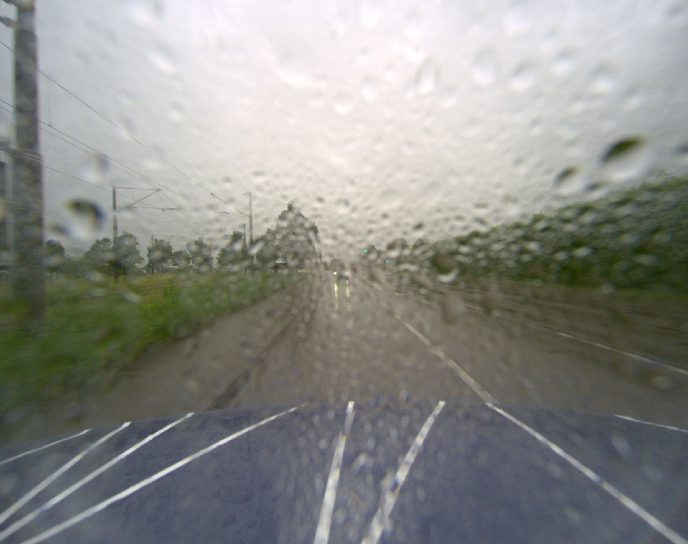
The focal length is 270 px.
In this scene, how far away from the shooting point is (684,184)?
8053 millimetres

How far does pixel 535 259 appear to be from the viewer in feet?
47.9

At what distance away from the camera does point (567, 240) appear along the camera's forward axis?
12367 mm

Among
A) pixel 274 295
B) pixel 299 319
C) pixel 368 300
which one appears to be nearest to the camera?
pixel 299 319

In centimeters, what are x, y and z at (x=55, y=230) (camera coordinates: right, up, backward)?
(-461, 67, -442)

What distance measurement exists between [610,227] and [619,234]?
1.31 ft

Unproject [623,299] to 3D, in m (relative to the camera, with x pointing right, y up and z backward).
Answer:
(9.54, -0.94, -8.88)

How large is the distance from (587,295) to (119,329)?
14.5m

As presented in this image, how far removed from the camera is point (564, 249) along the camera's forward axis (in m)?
12.5

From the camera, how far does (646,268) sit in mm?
9078

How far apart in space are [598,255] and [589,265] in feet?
2.25

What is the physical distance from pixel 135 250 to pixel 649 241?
199ft

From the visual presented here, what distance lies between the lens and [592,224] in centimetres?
1091

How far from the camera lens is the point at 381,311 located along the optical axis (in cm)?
931

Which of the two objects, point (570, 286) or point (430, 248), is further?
point (430, 248)

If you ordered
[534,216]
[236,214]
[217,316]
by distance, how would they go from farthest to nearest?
1. [236,214]
2. [534,216]
3. [217,316]

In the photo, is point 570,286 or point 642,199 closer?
point 642,199

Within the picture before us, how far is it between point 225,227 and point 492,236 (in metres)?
30.2

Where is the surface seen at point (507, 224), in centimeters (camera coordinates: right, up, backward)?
(1136, 332, -1823)

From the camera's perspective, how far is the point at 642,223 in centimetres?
909

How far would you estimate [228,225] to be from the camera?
34.7 metres

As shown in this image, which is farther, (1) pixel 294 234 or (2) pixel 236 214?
(1) pixel 294 234

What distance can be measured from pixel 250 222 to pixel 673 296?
22.5 m
